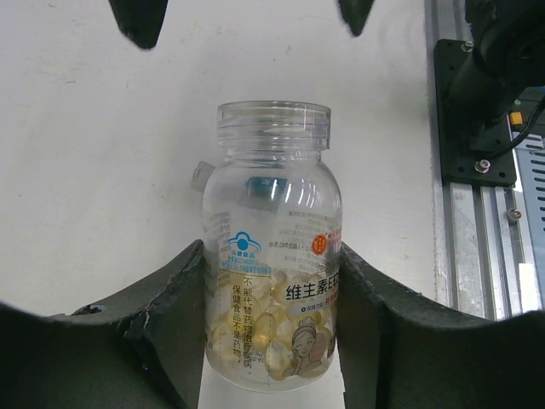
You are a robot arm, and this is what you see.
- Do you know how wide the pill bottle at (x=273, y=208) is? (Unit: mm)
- 46 millimeters.
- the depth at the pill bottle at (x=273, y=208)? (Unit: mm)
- 101 millimeters.
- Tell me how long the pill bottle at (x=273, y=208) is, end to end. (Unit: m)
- 0.093 meters.
